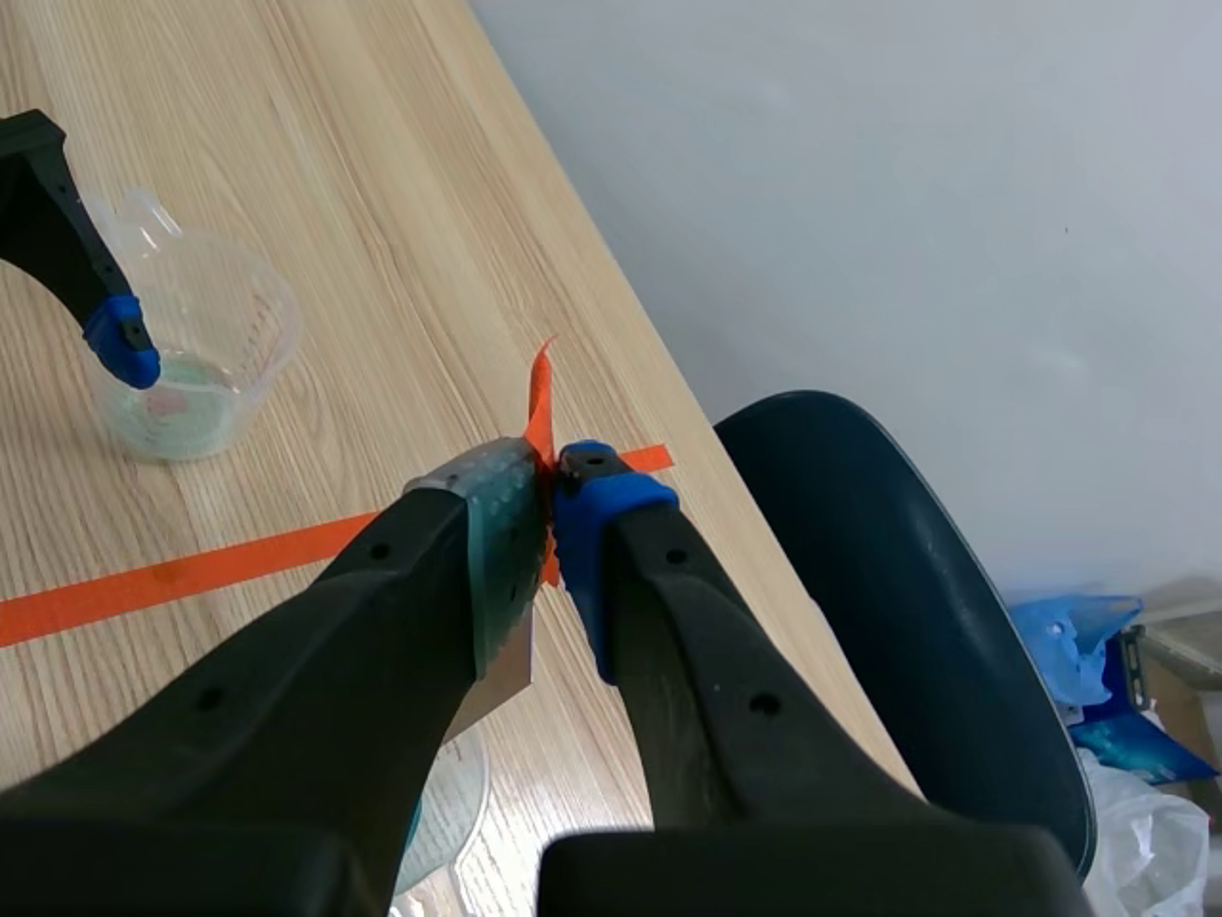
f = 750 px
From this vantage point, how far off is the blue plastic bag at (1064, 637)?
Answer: Maybe 67.3 inches.
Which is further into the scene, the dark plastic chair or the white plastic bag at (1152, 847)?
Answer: That would be the white plastic bag.
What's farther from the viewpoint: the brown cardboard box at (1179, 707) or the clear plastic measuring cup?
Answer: It would be the brown cardboard box.
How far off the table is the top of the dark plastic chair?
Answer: Its top is 2.7 inches up.
